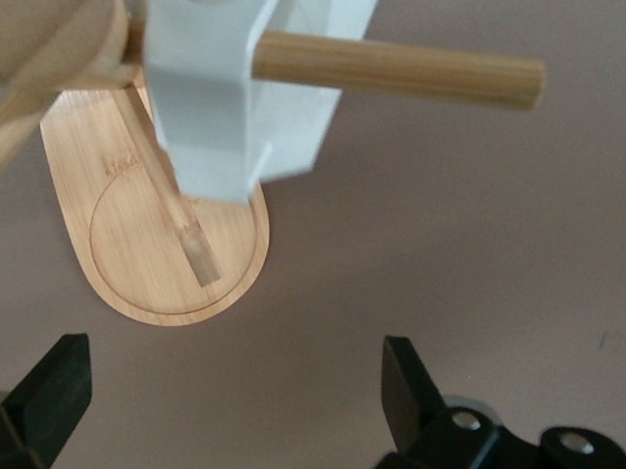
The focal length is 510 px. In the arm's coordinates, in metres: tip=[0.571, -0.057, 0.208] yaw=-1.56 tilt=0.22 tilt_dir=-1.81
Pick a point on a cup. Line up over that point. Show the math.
Cup: pixel (239, 16)
Going straight down, the gripper lands at: (191, 221)
Offset right in the image ≈ -0.006 m (measured parallel to the ground, though from here the point appears right of the landing spot)
Offset up in the image ≈ 0.101 m
Image right, in the arm's axes = (cos(yaw), sin(yaw)) = (cos(-1.56), sin(-1.56)) = (0.011, -1.000)
Image up, in the arm's axes = (-sin(yaw), cos(yaw)) = (1.000, 0.011)
Move = offset right × image right + offset up × image up = -0.006 × (0.011, -1.000) + 0.101 × (1.000, 0.011) = (0.101, 0.007) m
Goal = tip + move = (0.571, -0.057) + (0.101, 0.007) = (0.672, -0.050) m
Distance to move = √(0.101² + 0.007²) = 0.101 m
Lined up before moving (within 0.02 m)? 0.101 ≥ 0.02, so no
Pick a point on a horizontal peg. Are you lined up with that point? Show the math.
Horizontal peg: pixel (407, 72)
Going straight down, the gripper lands at: (191, 221)
Offset right in the image ≈ 0.022 m
Offset up in the image ≈ 0.090 m
Image right, in the arm's axes = (cos(yaw), sin(yaw)) = (cos(-1.56), sin(-1.56)) = (0.011, -1.000)
Image up, in the arm's axes = (-sin(yaw), cos(yaw)) = (1.000, 0.011)
Move = offset right × image right + offset up × image up = 0.022 × (0.011, -1.000) + 0.090 × (1.000, 0.011) = (0.090, -0.021) m
Goal = tip + move = (0.571, -0.057) + (0.090, -0.021) = (0.661, -0.078) m
Distance to move = √(0.090² + (-0.021)²) = 0.092 m
Lined up (within 0.02 m)? 0.092 ≥ 0.02, so no
